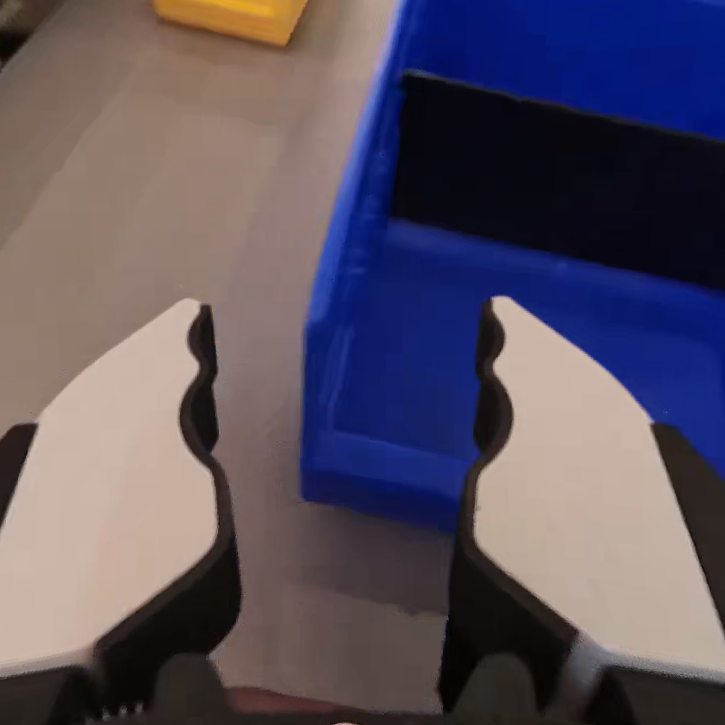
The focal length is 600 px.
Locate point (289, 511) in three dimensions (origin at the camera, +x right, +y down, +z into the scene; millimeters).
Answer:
(-26, 53, 214)

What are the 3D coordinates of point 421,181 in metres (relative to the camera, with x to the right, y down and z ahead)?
(0.026, -0.080, 0.267)

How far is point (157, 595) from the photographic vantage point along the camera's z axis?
66 millimetres

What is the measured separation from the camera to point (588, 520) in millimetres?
76

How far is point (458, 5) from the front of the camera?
0.32 m

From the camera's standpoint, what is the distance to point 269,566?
0.20m

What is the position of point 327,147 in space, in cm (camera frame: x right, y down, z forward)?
(-1.9, -11.6, 32.1)

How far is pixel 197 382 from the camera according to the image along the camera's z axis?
3.87 inches

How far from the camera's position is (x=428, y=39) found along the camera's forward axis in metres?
0.34

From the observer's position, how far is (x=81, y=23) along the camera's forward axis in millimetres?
348

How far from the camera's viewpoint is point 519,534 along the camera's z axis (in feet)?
0.24

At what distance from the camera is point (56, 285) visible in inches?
9.78
